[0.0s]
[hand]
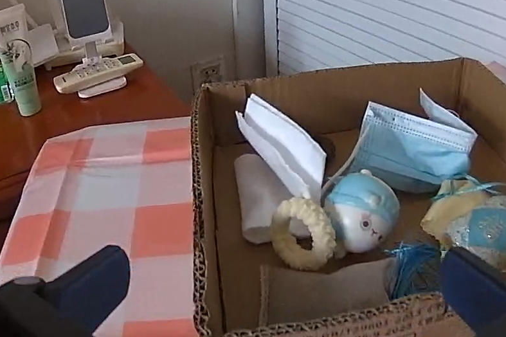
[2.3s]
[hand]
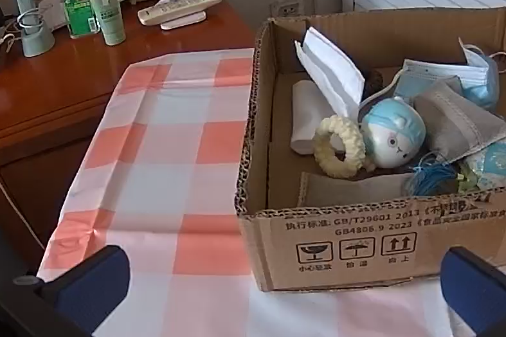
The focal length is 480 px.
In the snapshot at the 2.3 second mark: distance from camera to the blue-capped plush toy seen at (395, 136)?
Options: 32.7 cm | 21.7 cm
32.7 cm
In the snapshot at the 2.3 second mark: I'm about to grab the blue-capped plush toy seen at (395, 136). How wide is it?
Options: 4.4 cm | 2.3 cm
4.4 cm
